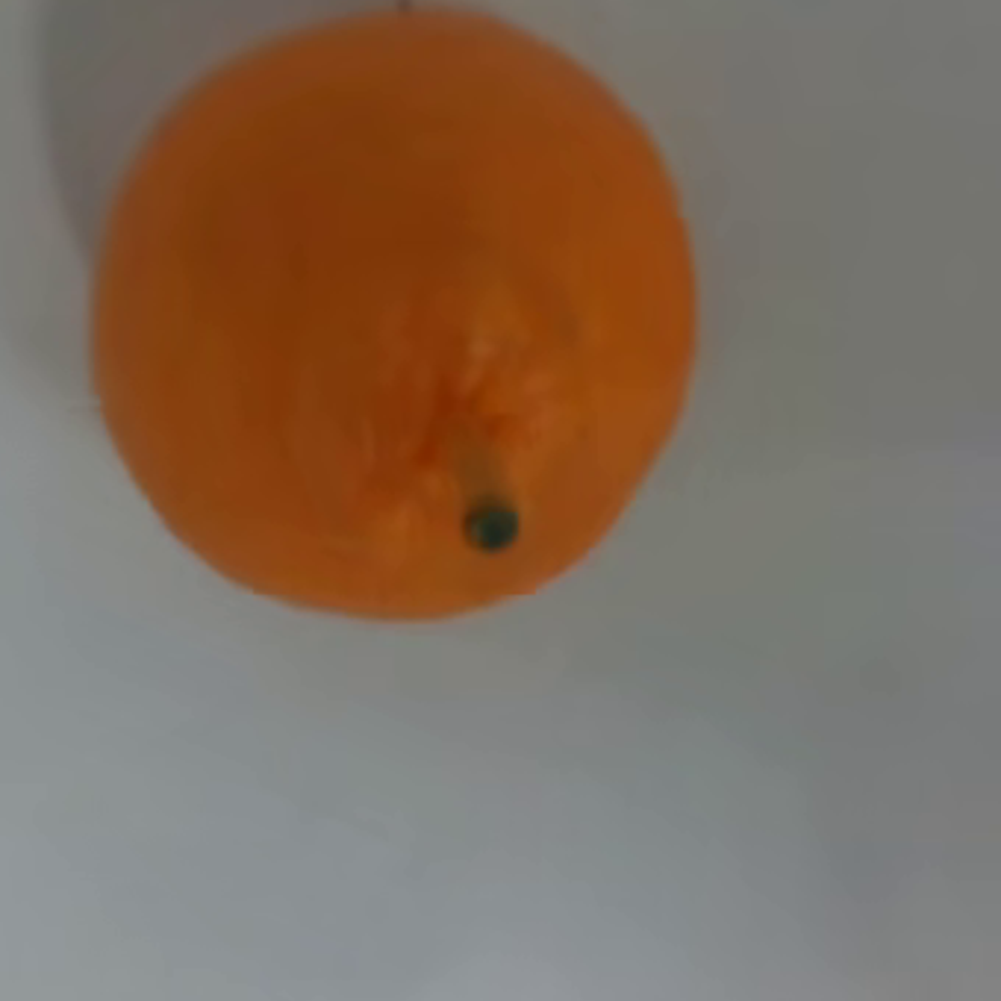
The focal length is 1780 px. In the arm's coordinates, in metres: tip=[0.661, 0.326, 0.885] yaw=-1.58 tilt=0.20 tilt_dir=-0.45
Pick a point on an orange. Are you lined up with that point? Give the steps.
Orange: pixel (398, 287)
Where the gripper would land: (428, 496)
Gap right in the image ≈ -0.002 m
Gap up in the image ≈ 0.021 m
Image right, in the arm's axes = (cos(yaw), sin(yaw)) = (cos(-1.58), sin(-1.58)) = (-0.009, -1.000)
Image up, in the arm's axes = (-sin(yaw), cos(yaw)) = (1.000, -0.009)
Move = gap right × image right + gap up × image up = -0.002 × (-0.009, -1.000) + 0.021 × (1.000, -0.009) = (0.021, 0.002) m
Goal = tip + move = (0.661, 0.326) + (0.021, 0.002) = (0.682, 0.328) m
Length of the move = √(0.021² + 0.002²) = 0.021 m
Lined up (within 0.02 m)? 0.021 ≥ 0.02, so no
